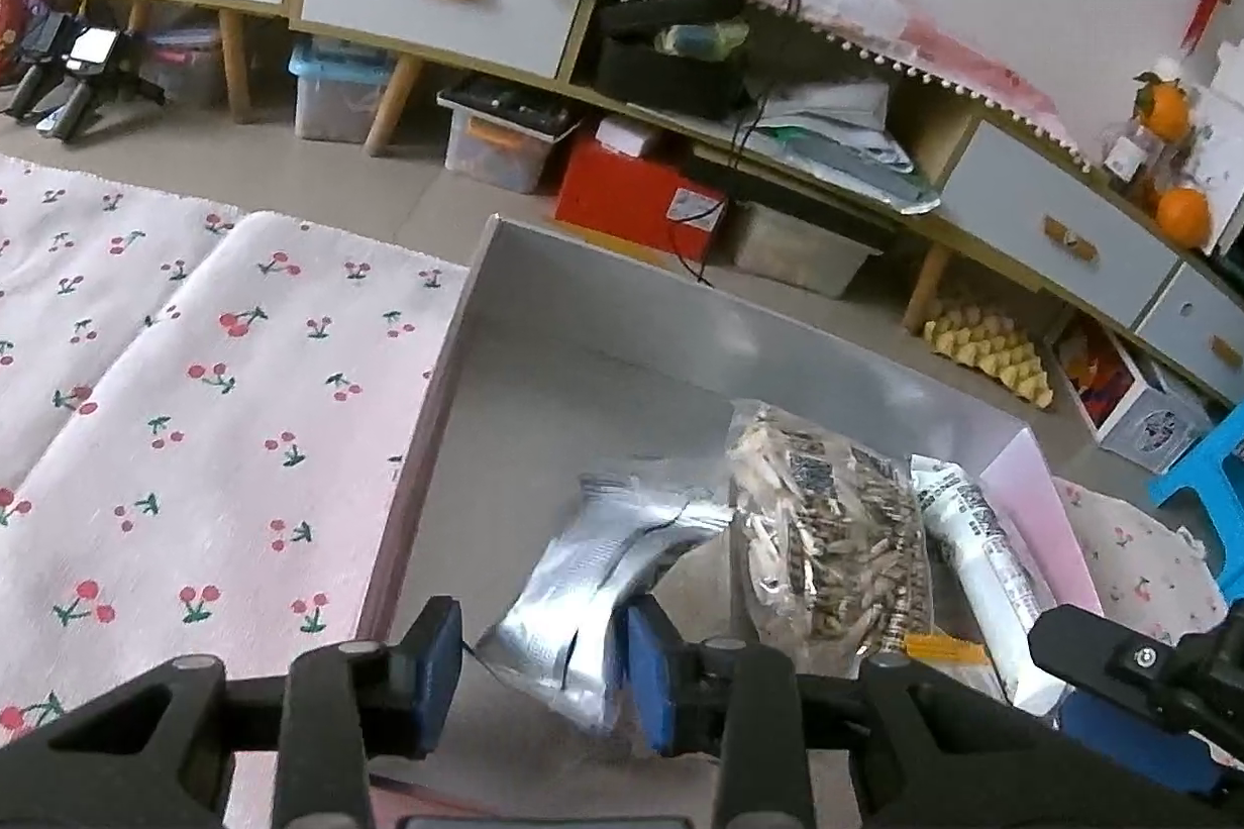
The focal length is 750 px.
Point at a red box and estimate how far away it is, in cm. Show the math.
Position in the image: (635, 196)
Edge pixels: (563, 176), (715, 226)
Span in pixels = sqrt((715 - 563)^2 + (226 - 176)^2) = 160 px
True span: about 22.3 cm
Depth = focal length * true span / span in pixels = 750 * 22.3 / 160 = 104.5 cm
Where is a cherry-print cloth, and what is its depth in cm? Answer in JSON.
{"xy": [42, 410], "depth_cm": 20.2}
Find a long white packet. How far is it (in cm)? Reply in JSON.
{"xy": [982, 549], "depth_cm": 24.1}
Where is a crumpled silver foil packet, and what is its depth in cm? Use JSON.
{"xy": [600, 580], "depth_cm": 14.7}
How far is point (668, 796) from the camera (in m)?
0.173
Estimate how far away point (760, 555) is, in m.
0.211
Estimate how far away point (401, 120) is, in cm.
103.1
